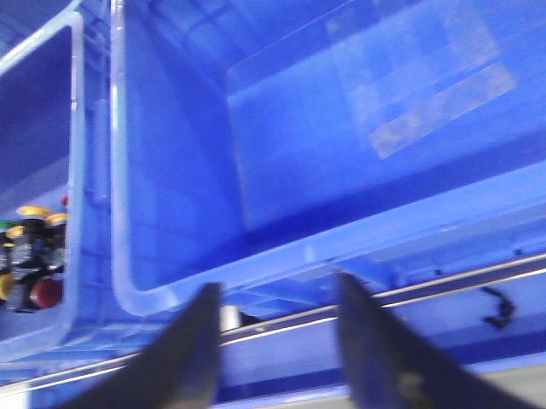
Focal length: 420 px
Query: Of the surface at [421, 173] and the surface at [361, 60], which lies nearer to the camera? Format: JSON
Result: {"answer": "surface at [421, 173]"}
Query: Range to the surface at [132, 123]? [cm] Format: JSON
Result: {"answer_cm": 34.1}
Query: How far is the surface at [505, 43] from me, looking through this camera? [cm] Format: JSON
Result: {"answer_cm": 35.7}
Query: Work out how far the surface at [361, 60] is from the surface at [443, 131]. [cm] Format: JSON
Result: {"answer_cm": 11.8}
